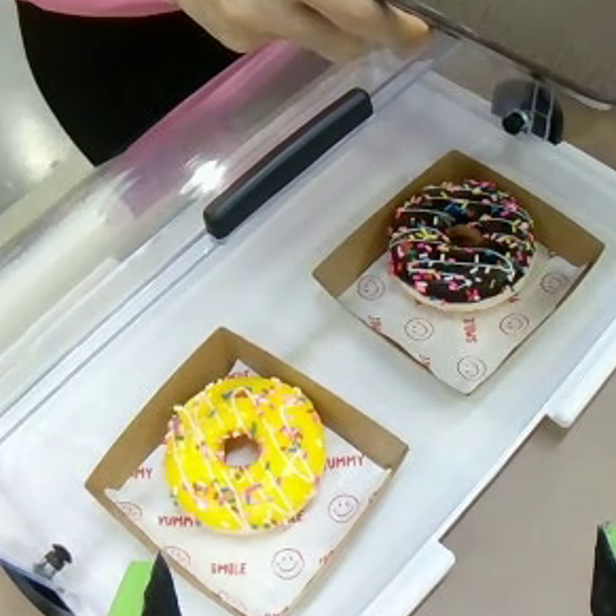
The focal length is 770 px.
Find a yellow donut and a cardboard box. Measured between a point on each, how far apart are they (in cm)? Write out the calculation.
Yellow donut: pixel (233, 498), depth ≈ 41.0 cm
Cardboard box: pixel (324, 526), depth ≈ 42.7 cm
Difference across the image ≈ 5.3 cm
Depth difference = 42.7 - 41.0 = 1.7 cm
Straight-line distance = √(difference across the image² + depth difference²) = √(5.3² + 1.7²) = 5.6 cm
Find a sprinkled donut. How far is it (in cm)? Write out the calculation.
Position in the image: (460, 244)
Opposite edges: (388, 244), (534, 244)
Size in pixels = 534 - 388 = 146 px
Physical size ≈ 9.2 cm
Depth = focal length · physical size / size in pixels = 770 · 9.2 / 146 = 48.5 cm
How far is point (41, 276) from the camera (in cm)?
32.2
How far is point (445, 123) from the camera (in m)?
0.567
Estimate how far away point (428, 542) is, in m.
0.401
